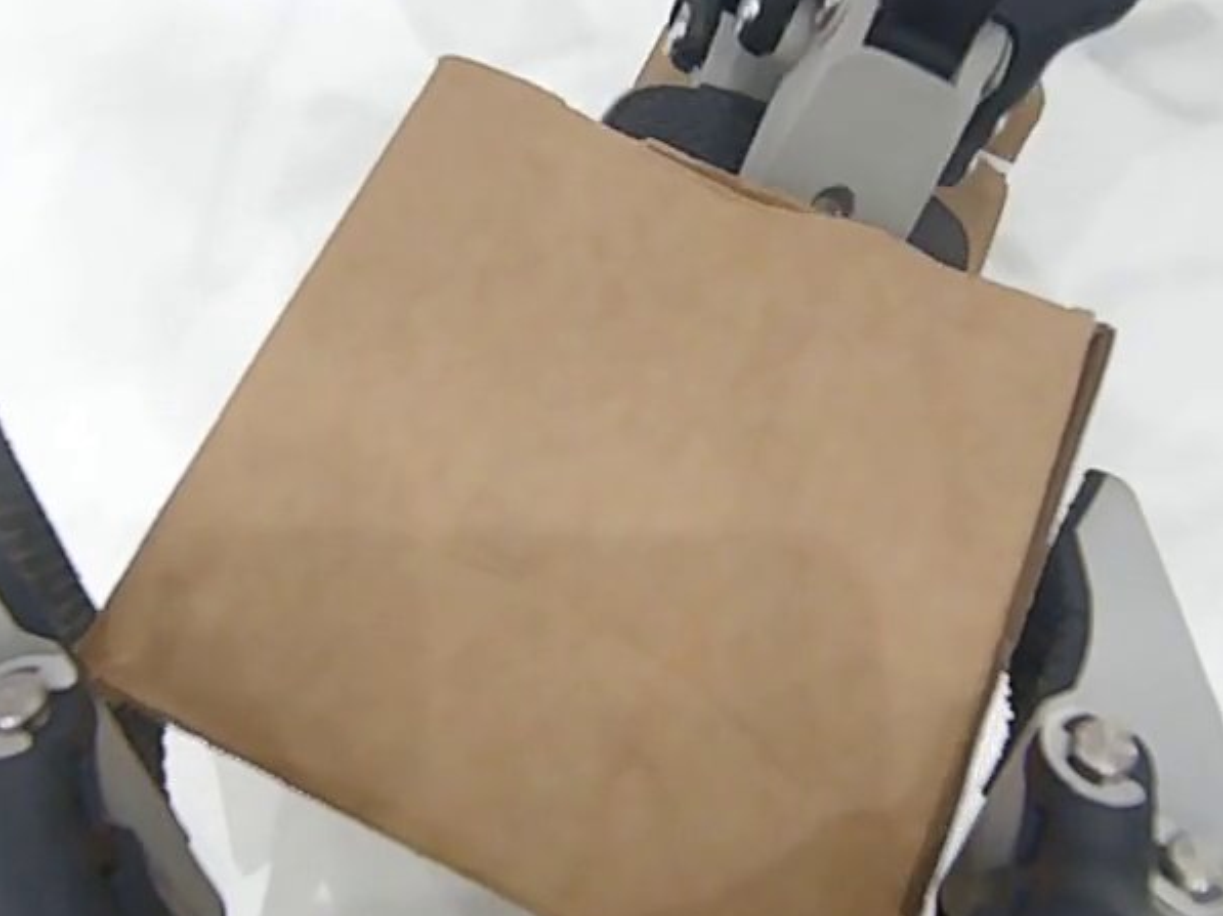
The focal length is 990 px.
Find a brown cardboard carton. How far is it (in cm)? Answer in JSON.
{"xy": [611, 525], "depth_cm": 9.8}
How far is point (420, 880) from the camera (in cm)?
15.9
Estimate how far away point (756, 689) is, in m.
0.092
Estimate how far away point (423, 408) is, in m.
0.102
